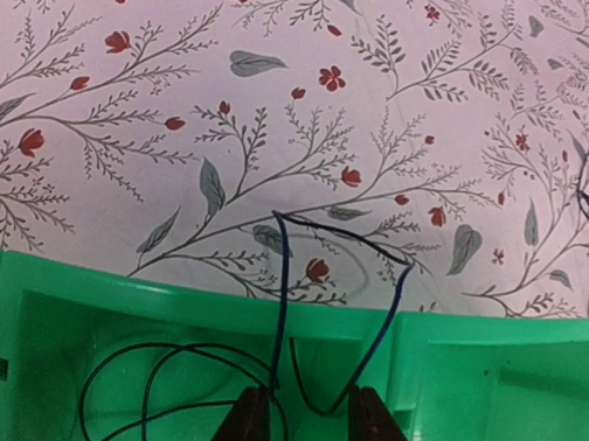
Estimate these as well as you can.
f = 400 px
<question>How far is the point at 54,329 from me, looking through this camera? (in m) Return JSON.</question>
<answer>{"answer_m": 0.118}</answer>
<question>Can the camera see the bin right now? Return JSON.</question>
<answer>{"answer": true}</answer>
